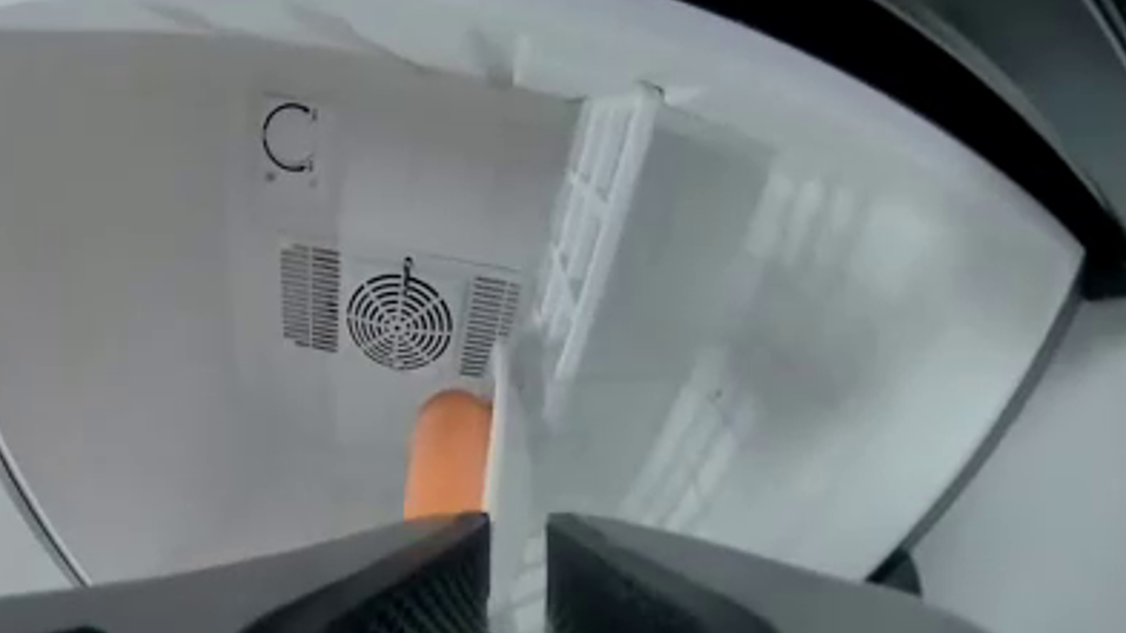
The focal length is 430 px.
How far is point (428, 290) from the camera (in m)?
0.311
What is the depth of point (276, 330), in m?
0.329
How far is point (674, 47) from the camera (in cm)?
6.7
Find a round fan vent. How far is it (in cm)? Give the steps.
Pixel: (396, 316)
Endpoints: (368, 279), (430, 361)
Span in the image = √((430 - 368)² + (361 - 279)²) = 103 px
Real span ≈ 8.0 cm
Distance from the camera = focal length × real span / span in the image = 430 × 8.0 / 103 = 33.4 cm
